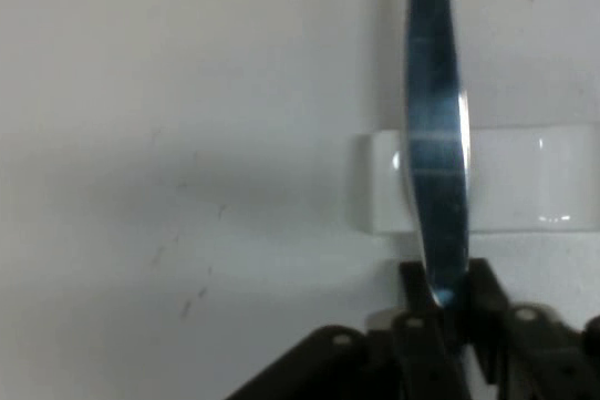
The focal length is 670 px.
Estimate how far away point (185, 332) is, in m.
0.22
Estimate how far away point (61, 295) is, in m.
0.22
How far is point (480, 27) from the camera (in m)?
0.21
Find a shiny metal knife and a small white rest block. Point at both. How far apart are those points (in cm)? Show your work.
Shiny metal knife: pixel (437, 104), depth ≈ 17.1 cm
Small white rest block: pixel (552, 177), depth ≈ 19.3 cm
Gap in the image plane ≈ 4.0 cm
Depth gap = 19.3 − 17.1 = 2.2 cm
Distance = √(gap in the image plane² + depth gap²) = √(4.0² + 2.2²) = 4.6 cm
